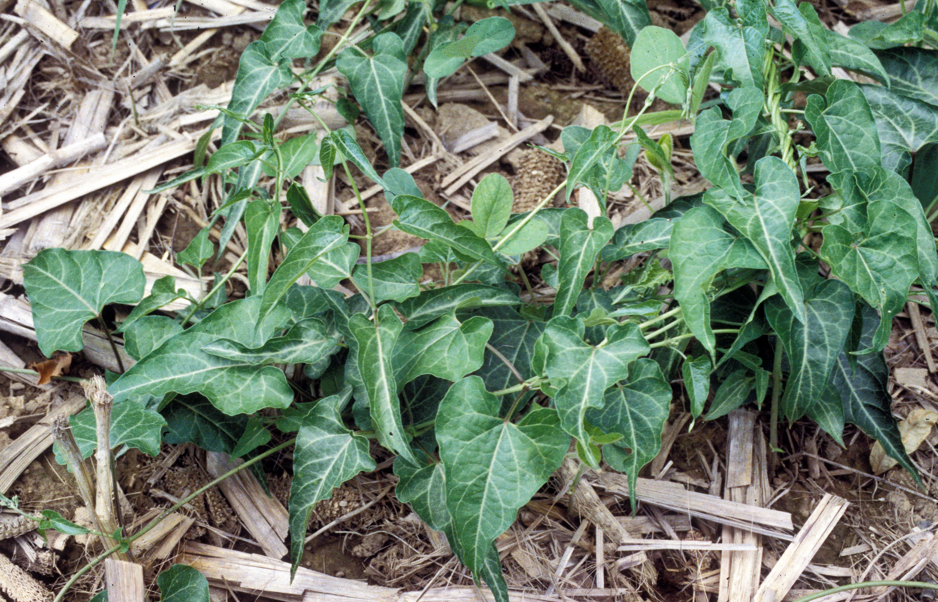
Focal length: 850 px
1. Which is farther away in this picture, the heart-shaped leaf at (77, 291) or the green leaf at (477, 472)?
the heart-shaped leaf
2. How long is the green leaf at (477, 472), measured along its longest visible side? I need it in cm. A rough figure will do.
9 centimetres
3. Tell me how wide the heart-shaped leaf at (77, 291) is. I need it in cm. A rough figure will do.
4 centimetres
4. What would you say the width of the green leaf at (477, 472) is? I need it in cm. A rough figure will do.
7 centimetres
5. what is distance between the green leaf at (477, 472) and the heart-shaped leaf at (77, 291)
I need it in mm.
253 millimetres
